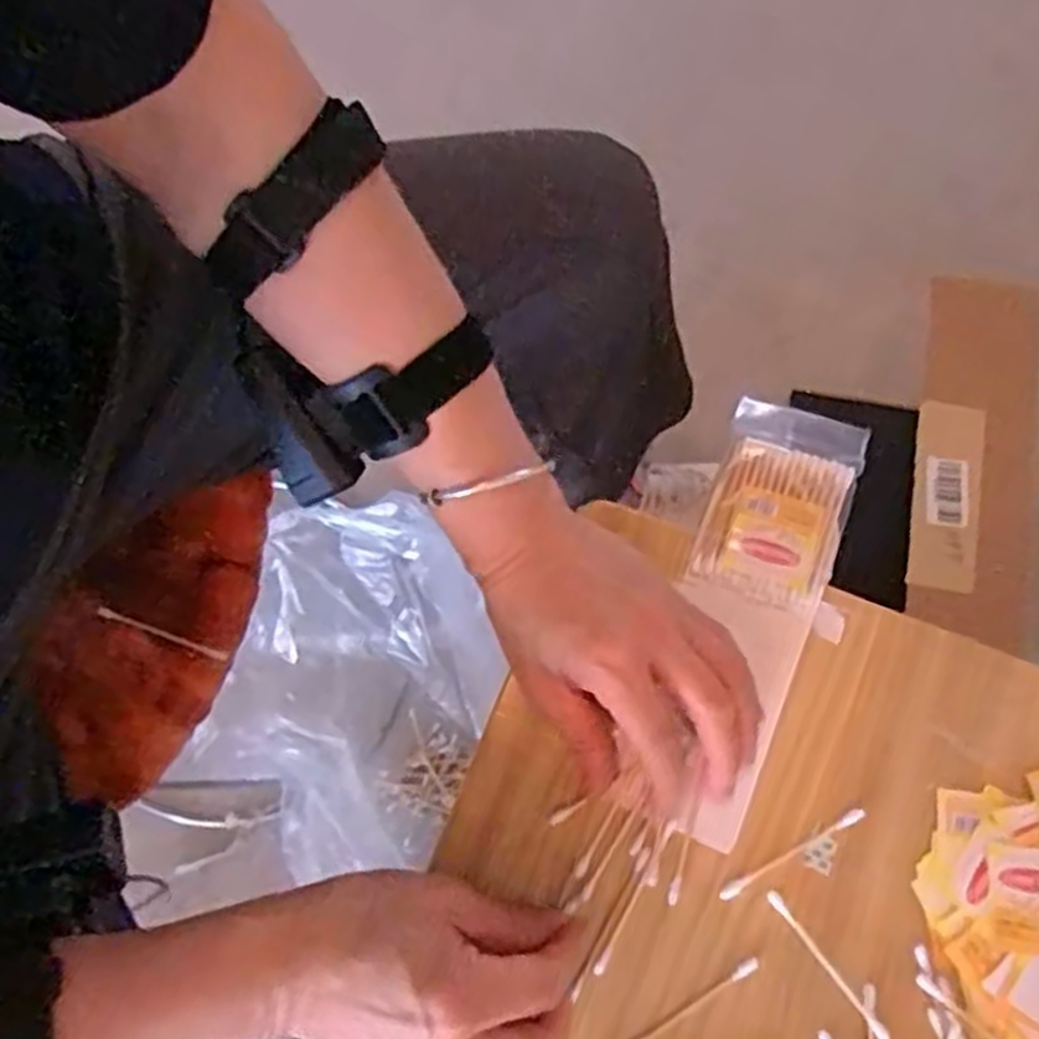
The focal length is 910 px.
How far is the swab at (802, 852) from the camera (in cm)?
41.1
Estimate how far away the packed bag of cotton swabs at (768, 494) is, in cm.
45.6
